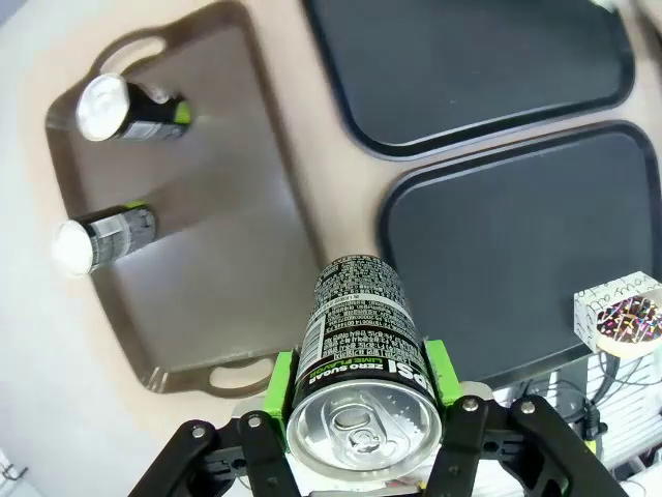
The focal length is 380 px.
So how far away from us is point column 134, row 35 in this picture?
About 29.9 centimetres
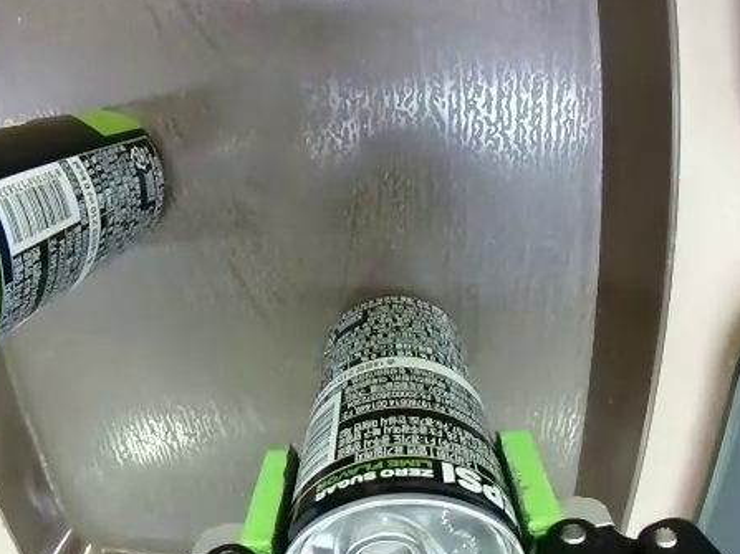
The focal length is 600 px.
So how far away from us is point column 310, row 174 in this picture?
About 20.3 centimetres
